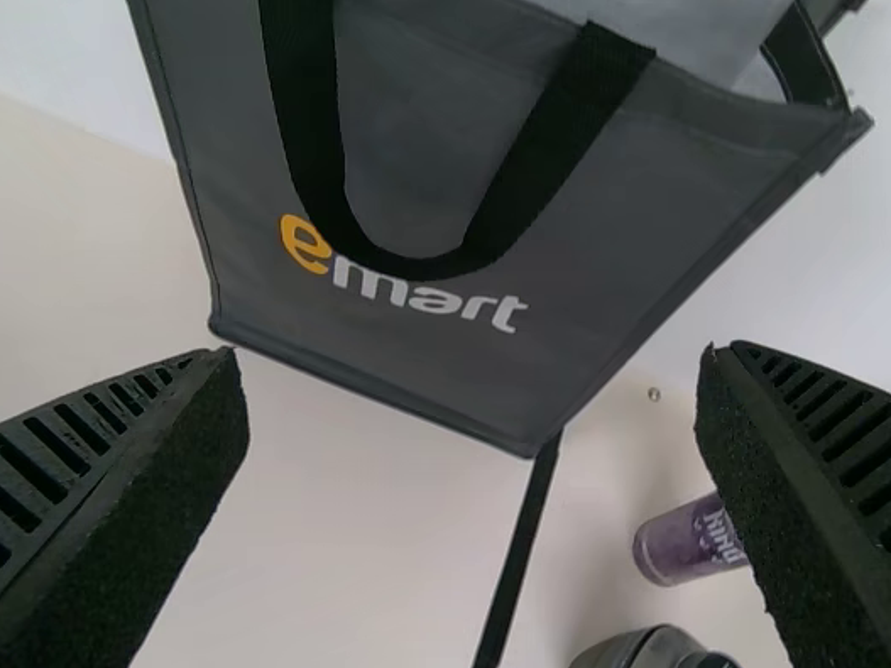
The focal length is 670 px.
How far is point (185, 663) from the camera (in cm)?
43.2
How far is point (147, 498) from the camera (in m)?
0.083
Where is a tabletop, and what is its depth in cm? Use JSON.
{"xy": [349, 558], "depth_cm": 49.4}
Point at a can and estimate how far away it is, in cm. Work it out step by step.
Position in the image: (687, 543)
Edges: (670, 511), (698, 576)
Size in the image = √((698 − 670)² + (576 − 511)²) = 71 px
Physical size ≈ 5.1 cm
Distance from the camera = focal length × physical size / size in the image = 670 × 5.1 / 71 = 48.1 cm
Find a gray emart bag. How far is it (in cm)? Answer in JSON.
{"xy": [433, 169], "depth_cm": 29.3}
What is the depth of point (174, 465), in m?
0.090
